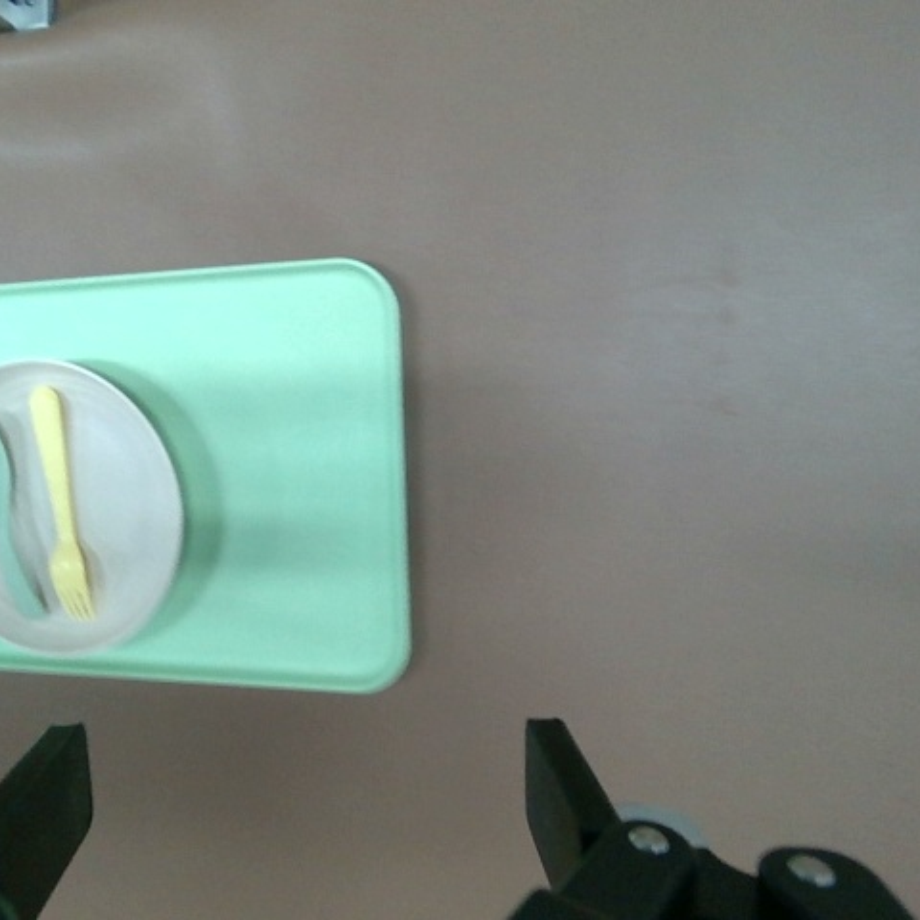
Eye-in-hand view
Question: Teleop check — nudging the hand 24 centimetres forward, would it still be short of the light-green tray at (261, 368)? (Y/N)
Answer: Y

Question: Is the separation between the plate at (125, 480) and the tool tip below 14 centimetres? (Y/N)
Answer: N

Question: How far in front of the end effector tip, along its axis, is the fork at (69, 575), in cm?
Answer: 32.7 centimetres

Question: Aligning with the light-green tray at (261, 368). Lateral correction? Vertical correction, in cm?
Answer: 4.6 centimetres left, 8.3 centimetres up

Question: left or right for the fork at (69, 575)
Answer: Left

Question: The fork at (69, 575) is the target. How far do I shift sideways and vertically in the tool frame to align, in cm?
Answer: 17.8 centimetres left, 5.3 centimetres down

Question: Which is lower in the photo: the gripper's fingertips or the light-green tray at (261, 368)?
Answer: The gripper's fingertips

